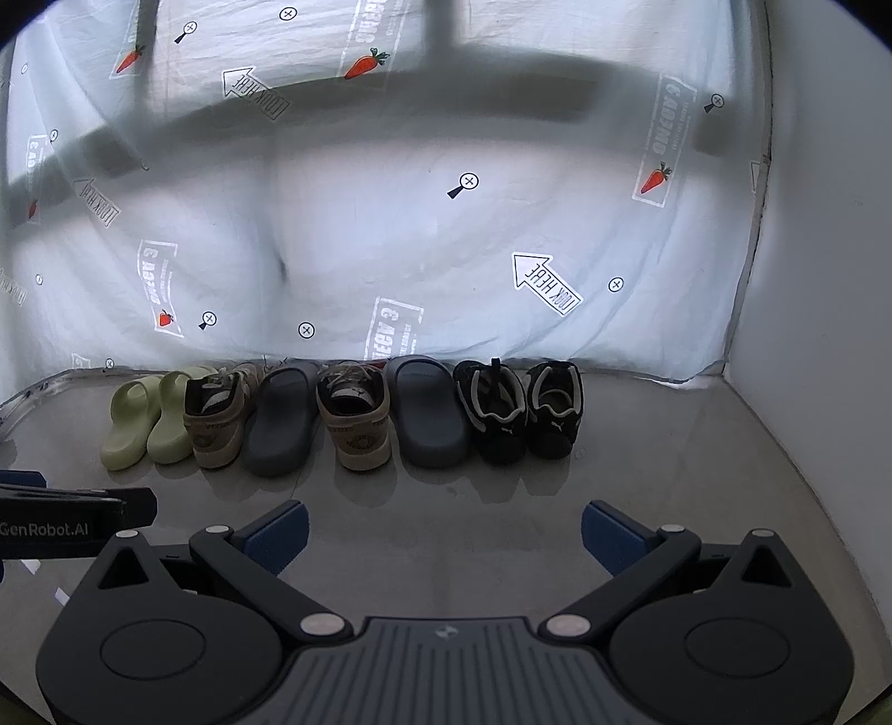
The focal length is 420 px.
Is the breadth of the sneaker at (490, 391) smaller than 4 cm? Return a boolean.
False
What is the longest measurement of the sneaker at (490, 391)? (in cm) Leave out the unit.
14
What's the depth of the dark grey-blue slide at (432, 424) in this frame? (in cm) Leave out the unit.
58
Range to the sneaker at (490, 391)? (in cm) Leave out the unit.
57
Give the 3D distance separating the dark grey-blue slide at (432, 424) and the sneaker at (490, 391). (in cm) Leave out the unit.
9
